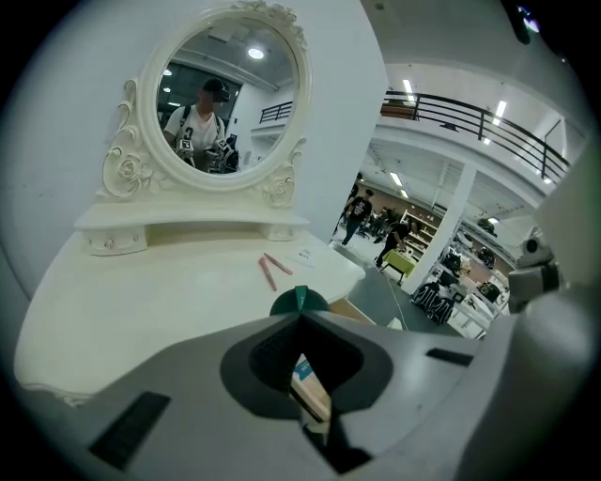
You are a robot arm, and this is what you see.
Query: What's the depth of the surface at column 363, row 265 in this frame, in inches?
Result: Around 109.6 inches.
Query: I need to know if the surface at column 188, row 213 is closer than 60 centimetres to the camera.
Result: Yes.
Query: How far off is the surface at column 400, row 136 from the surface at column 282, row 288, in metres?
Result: Approximately 3.260 metres.
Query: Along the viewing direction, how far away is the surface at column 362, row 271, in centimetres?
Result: The depth is 55.9 centimetres.
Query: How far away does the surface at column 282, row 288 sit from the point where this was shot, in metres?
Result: Somewhere near 0.334 metres.
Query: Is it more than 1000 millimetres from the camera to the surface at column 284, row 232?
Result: No.
